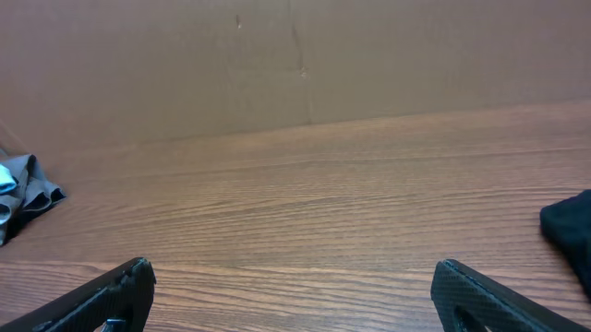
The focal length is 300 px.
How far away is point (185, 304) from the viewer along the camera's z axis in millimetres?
306

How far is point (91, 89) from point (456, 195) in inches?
30.19

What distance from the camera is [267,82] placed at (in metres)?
0.60

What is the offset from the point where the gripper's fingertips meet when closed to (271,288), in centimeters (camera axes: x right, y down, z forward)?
(-2.1, 9.1, 20.8)

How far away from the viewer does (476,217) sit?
1.084 ft

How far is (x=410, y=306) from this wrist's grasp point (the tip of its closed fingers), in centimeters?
21.3

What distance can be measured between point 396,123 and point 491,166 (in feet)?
0.65

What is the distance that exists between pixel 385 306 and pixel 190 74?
56.1 centimetres

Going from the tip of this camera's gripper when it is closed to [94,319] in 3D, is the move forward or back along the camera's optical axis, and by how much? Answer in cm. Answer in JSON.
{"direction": "back", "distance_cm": 2.7}

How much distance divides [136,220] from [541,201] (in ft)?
1.75

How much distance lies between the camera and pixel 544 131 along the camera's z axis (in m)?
0.45

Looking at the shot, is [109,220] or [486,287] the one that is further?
[109,220]

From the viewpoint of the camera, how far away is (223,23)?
1.828 feet

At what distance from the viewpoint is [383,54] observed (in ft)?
1.77

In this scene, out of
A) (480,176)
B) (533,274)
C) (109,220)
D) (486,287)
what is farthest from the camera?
(109,220)

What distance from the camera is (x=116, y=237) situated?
427 mm

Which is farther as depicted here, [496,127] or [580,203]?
[496,127]

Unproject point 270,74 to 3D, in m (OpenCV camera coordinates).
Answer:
(-0.045, -0.179, 0.594)

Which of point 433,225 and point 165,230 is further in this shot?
point 165,230

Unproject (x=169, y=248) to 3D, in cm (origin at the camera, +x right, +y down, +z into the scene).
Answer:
(-15.9, 10.8, 38.5)

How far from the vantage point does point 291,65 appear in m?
0.58

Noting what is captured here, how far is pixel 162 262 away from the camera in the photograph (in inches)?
14.39

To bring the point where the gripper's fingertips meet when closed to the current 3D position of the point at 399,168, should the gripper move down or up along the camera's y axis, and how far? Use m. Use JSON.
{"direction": "up", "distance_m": 0.029}

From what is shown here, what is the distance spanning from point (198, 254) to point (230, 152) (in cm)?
26.8

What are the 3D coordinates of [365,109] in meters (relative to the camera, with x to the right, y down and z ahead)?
(0.144, -0.111, 0.597)

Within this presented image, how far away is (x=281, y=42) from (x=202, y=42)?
15.7 centimetres

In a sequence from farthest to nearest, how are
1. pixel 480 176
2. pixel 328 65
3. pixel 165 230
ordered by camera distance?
pixel 328 65 > pixel 165 230 > pixel 480 176
